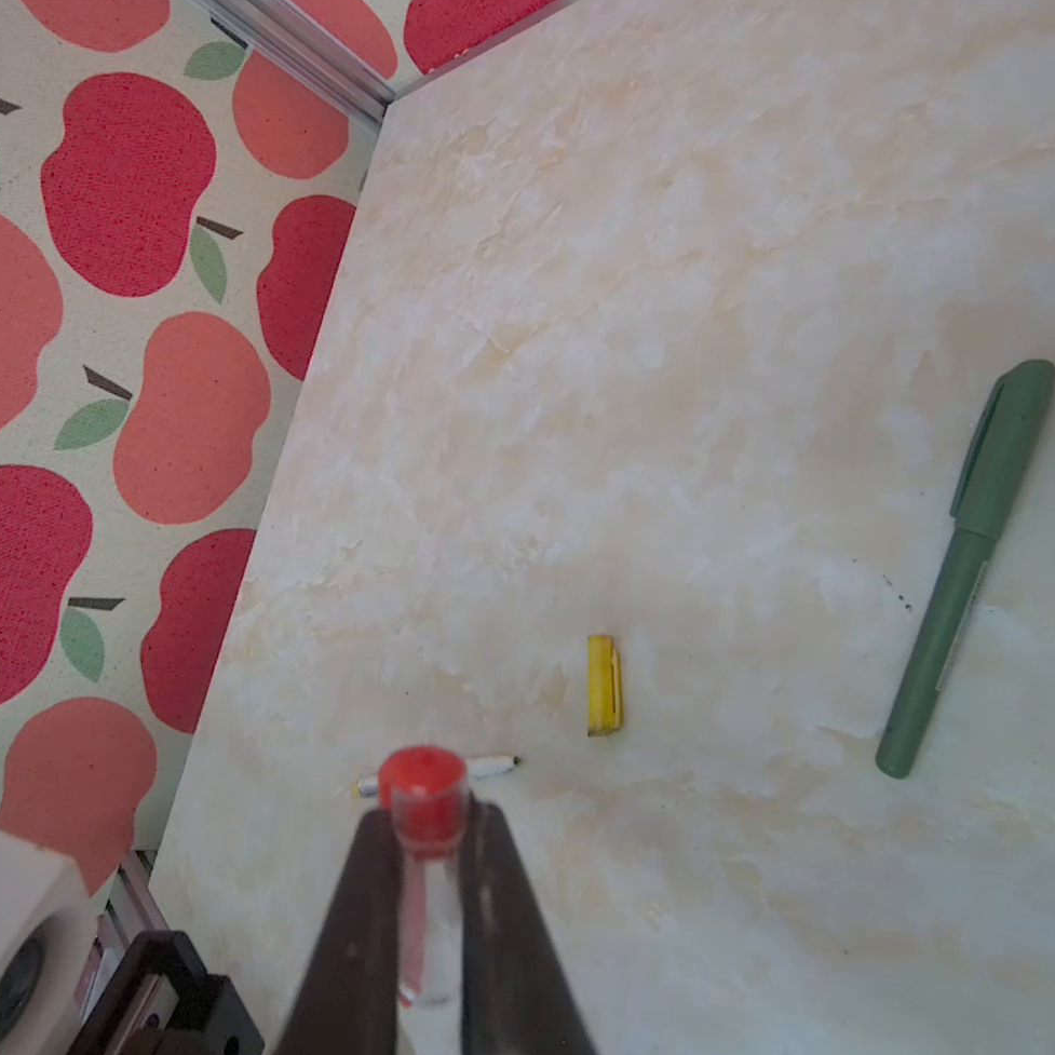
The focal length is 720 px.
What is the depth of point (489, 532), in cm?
43.0
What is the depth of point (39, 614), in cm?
61.1
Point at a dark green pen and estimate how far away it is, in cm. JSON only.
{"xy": [1011, 423], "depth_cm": 24.6}
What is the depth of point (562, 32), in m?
0.534
